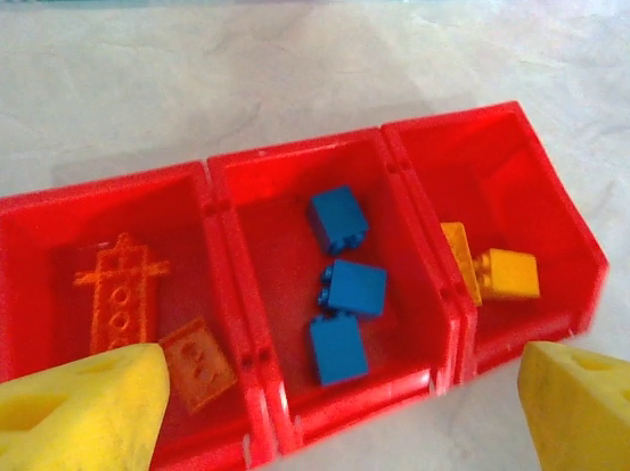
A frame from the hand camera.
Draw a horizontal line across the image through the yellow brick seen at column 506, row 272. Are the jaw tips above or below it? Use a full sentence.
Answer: The jaw tips appear below the yellow brick seen at column 506, row 272 in the image.
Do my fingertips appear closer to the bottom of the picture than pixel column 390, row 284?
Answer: Yes.
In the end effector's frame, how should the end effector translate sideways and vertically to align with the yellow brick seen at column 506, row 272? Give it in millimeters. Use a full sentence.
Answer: The alignment correction needed for the yellow brick seen at column 506, row 272 in the gripper's frame is 126 mm right and 124 mm down.
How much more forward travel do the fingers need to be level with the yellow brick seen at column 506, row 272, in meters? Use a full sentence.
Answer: Along the tool axis, the yellow brick seen at column 506, row 272 sits beyond the tool tip by 0.209 m.
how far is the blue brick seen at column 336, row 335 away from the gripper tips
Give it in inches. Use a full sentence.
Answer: Measured from the fingertips, the blue brick seen at column 336, row 335 is 8.1 in away.
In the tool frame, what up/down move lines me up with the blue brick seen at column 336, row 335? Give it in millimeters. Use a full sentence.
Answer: The gripper's vertical error to the blue brick seen at column 336, row 335, expressed in its own frame, is 135 mm down.
